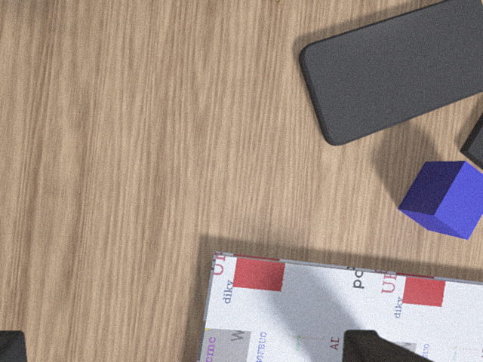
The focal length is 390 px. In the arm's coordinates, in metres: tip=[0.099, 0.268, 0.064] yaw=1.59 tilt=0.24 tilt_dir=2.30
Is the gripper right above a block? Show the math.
Block: at (446, 197)
Going straight down, the gripper lands at: (171, 252)
Offset right in the picture ~ 0.173 m
Offset up in the picture ~ 0.038 m
Picture right, in the arm's axes = (cos(yaw), sin(yaw)) = (cos(1.59), sin(1.59)) = (-0.019, 1.000)
Picture up, in the arm's axes = (-sin(yaw), cos(yaw)) = (-1.000, -0.019)
Move = offset right * picture right + offset up * picture up = 0.173 * (-0.019, 1.000) + 0.038 * (-1.000, -0.019) = (-0.041, 0.172) m
Goal = tip + move = (0.099, 0.268) + (-0.041, 0.172) = (0.058, 0.440) m
Length of the move = sqrt((-0.041)**2 + 0.172**2) = 0.177 m
Lined up (within 0.02 m)? 0.177 >= 0.02, so no
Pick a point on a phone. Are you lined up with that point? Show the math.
Phone: at (395, 69)
Going straight down, the gripper lands at: (171, 252)
Offset right in the picture ~ 0.153 m
Offset up in the picture ~ 0.127 m
Picture right, in the arm's axes = (cos(yaw), sin(yaw)) = (cos(1.59), sin(1.59)) = (-0.019, 1.000)
Picture up, in the arm's axes = (-sin(yaw), cos(yaw)) = (-1.000, -0.019)
Move = offset right * picture right + offset up * picture up = 0.153 * (-0.019, 1.000) + 0.127 * (-1.000, -0.019) = (-0.130, 0.151) m
Goal = tip + move = (0.099, 0.268) + (-0.130, 0.151) = (-0.031, 0.419) m
Length of the move = sqrt((-0.130)**2 + 0.151**2) = 0.199 m
Lined up (within 0.02 m)? 0.199 >= 0.02, so no
